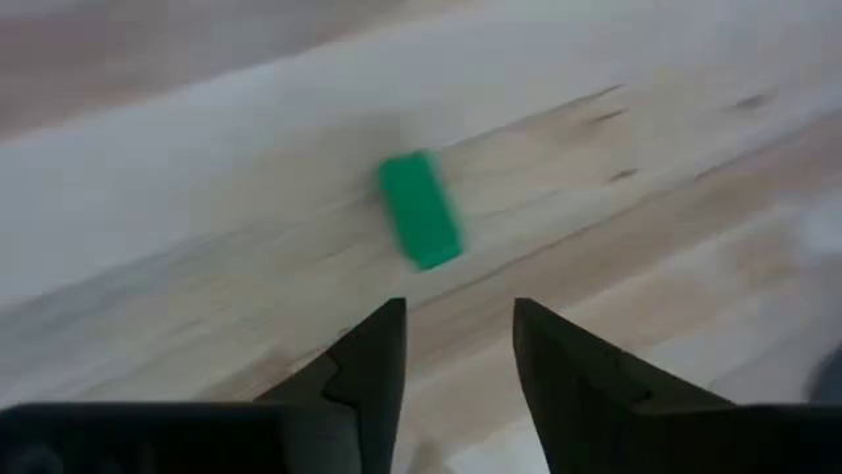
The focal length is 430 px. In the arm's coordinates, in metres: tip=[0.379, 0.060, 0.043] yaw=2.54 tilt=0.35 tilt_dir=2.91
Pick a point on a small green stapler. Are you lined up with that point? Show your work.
Small green stapler: pixel (421, 212)
Where the gripper would land: (404, 260)
Gap right in the image ≈ 0.001 m
Gap up in the image ≈ 0.021 m
Image right, in the arm's axes = (cos(yaw), sin(yaw)) = (cos(2.54), sin(2.54)) = (-0.824, 0.566)
Image up, in the arm's axes = (-sin(yaw), cos(yaw)) = (-0.566, -0.824)
Move = gap right * image right + gap up * image up = 0.001 * (-0.824, 0.566) + 0.021 * (-0.566, -0.824) = (-0.013, -0.017) m
Target = tip + move = (0.379, 0.060) + (-0.013, -0.017) = (0.366, 0.043) m
Length of the move = sqrt((-0.013)^2 + (-0.017)^2) = 0.021 m
Lined up (within 0.02 m)? 0.021 >= 0.02, so no
